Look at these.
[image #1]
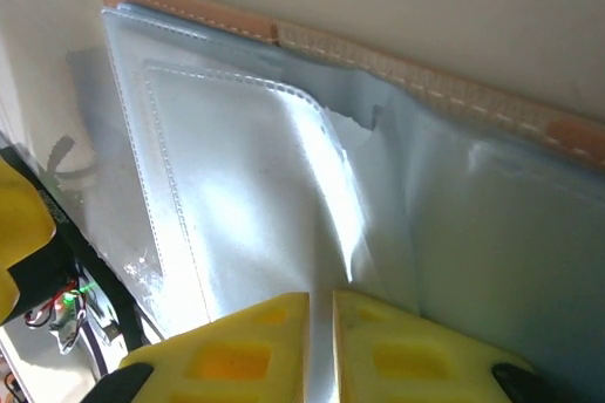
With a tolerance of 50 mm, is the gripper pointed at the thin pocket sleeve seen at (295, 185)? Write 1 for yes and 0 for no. 1
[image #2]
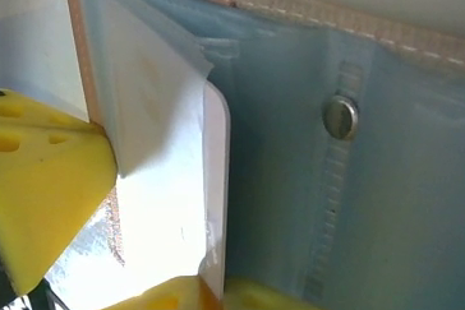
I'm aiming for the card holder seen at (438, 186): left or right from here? right
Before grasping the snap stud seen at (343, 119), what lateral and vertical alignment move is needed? 20 mm to the right, 38 mm up
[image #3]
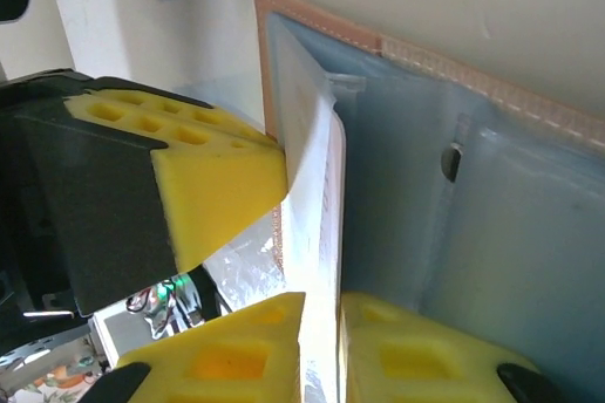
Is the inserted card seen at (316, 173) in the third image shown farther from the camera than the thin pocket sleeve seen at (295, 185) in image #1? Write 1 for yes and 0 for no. 1
